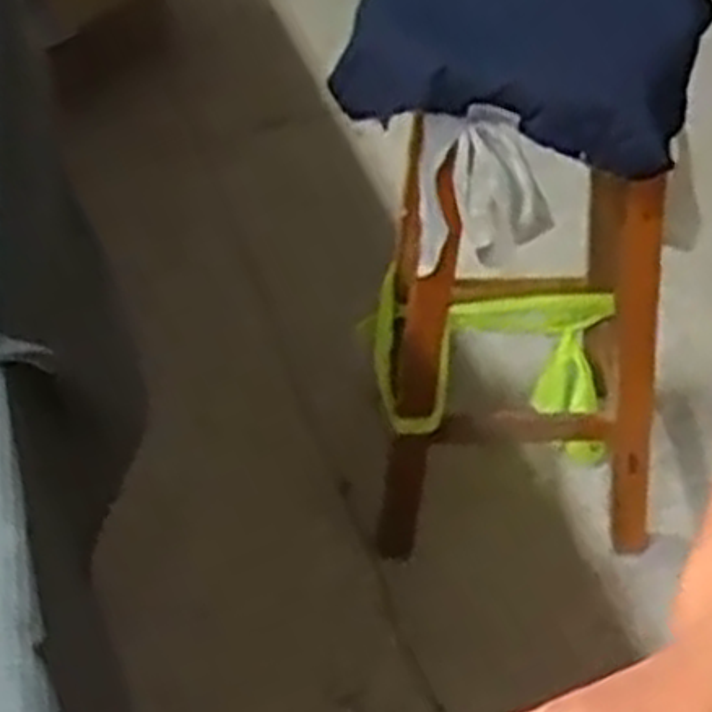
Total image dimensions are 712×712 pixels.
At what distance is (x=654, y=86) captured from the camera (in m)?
0.939

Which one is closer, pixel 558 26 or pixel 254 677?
pixel 558 26

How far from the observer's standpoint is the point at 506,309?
1348 millimetres

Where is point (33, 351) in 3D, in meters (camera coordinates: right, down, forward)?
(-0.117, -0.001, 0.442)

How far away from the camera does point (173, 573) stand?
115.5 cm

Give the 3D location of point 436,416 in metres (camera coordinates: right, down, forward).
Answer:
(0.082, 0.062, 1.234)

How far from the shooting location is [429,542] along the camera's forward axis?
4.609 ft

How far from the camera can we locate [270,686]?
1.206 meters

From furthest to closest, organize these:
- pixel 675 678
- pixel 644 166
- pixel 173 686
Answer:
1. pixel 173 686
2. pixel 644 166
3. pixel 675 678

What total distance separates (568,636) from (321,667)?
0.262 metres

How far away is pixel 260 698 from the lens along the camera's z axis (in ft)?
3.920

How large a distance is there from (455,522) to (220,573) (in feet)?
1.114

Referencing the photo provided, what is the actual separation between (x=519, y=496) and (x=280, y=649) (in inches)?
14.80

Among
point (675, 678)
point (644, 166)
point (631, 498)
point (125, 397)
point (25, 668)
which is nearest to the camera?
point (675, 678)

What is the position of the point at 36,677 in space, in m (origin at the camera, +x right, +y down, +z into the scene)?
(-0.087, 0.087, 0.331)

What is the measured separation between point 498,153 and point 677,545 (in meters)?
0.604

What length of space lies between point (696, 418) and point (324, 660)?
1.777 ft

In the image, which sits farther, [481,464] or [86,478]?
[481,464]

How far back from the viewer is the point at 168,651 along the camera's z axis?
3.743 ft

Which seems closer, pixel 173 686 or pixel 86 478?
pixel 86 478

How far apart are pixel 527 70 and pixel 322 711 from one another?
0.665m

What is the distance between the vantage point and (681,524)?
1.362 m

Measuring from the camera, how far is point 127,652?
1.116 metres
